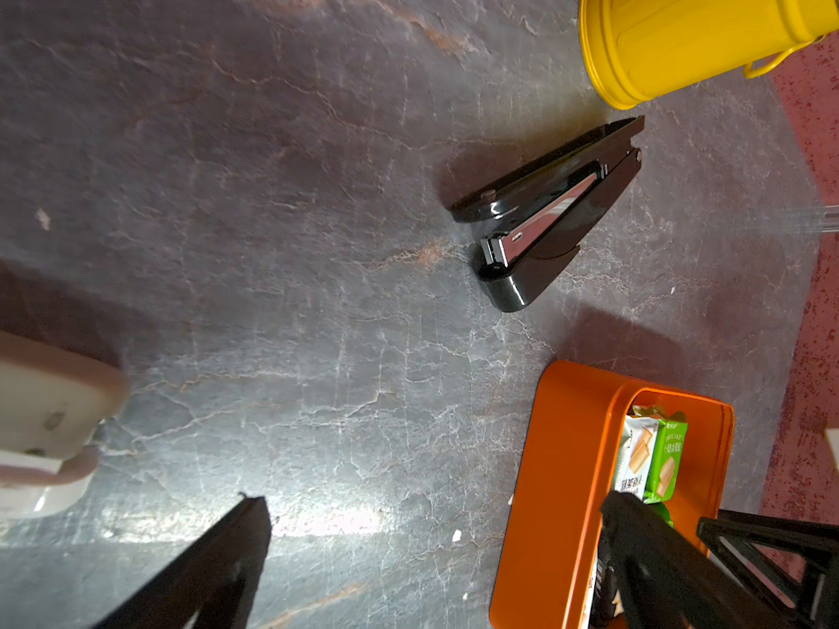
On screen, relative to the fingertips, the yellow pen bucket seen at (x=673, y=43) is higher.
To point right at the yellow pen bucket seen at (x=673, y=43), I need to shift 13.5 cm to the right and 12.5 cm up.
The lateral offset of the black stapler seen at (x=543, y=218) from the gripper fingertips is 6.0 cm to the right.
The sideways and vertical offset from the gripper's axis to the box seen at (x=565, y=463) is 7.9 cm to the right and 8.9 cm down.
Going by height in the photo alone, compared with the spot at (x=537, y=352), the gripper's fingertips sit lower.
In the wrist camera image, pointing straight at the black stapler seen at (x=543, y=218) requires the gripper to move up.
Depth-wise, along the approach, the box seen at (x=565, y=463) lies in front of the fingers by 9.4 cm.
